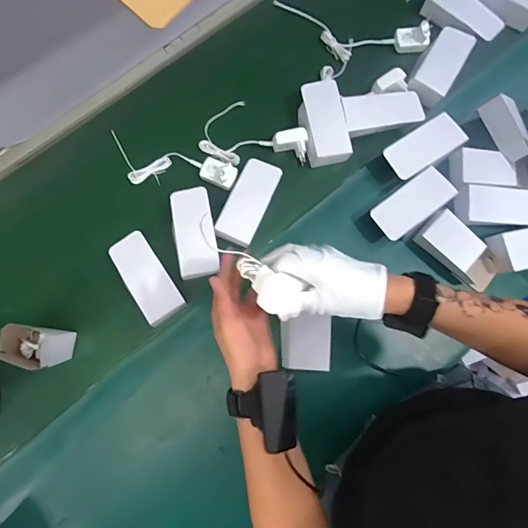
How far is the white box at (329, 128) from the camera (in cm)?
67.9
